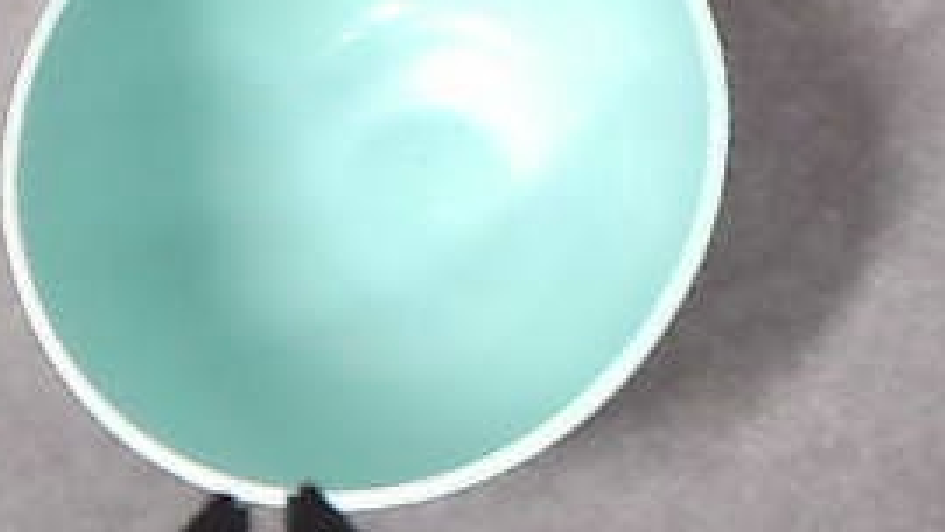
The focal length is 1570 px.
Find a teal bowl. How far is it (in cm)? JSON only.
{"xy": [369, 152], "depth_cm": 30.3}
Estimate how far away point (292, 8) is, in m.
0.30
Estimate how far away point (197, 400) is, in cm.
26.4
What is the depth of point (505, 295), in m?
0.28
